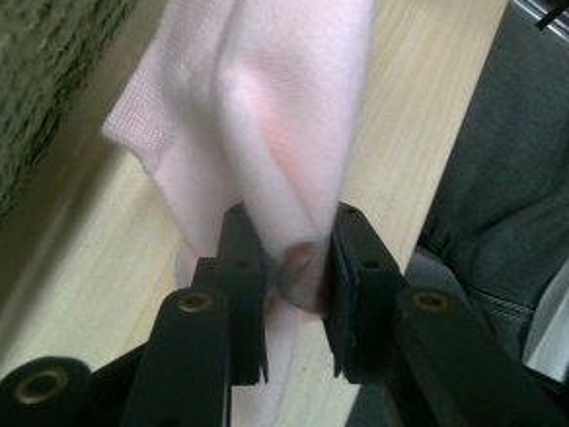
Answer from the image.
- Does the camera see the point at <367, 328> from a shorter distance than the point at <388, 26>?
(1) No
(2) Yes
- 2
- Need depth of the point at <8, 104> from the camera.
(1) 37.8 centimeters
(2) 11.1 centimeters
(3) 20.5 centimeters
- 2
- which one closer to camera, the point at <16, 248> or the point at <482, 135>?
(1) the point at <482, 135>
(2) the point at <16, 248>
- 2
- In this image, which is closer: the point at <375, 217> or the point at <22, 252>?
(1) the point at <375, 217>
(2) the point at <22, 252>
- 2
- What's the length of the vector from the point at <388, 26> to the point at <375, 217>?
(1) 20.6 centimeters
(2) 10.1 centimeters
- 2
